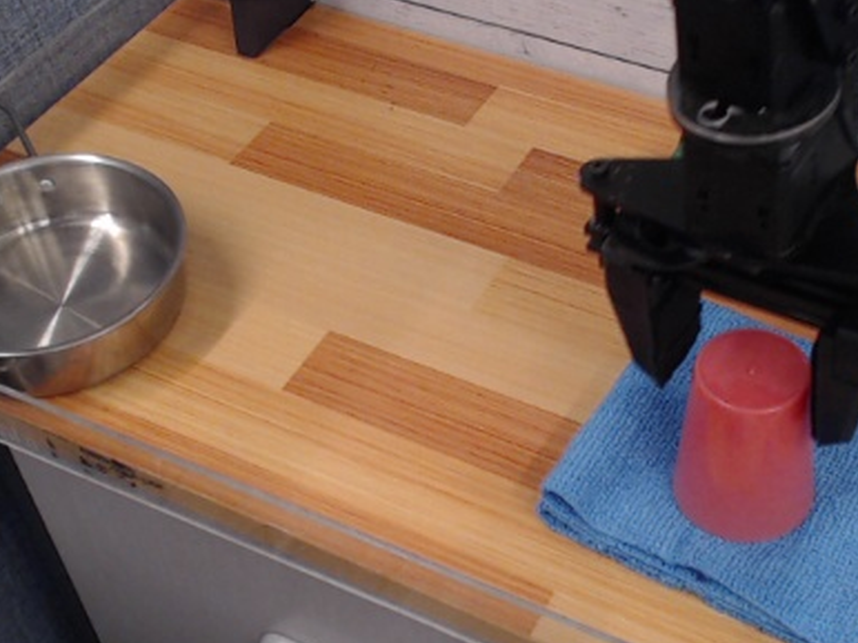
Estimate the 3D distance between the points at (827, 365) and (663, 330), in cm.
5.6
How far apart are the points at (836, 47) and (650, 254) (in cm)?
9.4
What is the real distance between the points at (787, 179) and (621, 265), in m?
0.065
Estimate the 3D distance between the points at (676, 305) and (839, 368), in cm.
5.9
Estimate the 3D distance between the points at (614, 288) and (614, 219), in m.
0.019
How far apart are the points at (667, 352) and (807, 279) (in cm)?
5.6
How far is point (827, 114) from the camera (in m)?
0.309
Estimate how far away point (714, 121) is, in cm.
30.8
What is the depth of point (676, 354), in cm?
40.4
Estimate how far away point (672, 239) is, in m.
0.374
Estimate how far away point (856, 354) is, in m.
0.340
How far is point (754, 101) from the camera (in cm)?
30.5
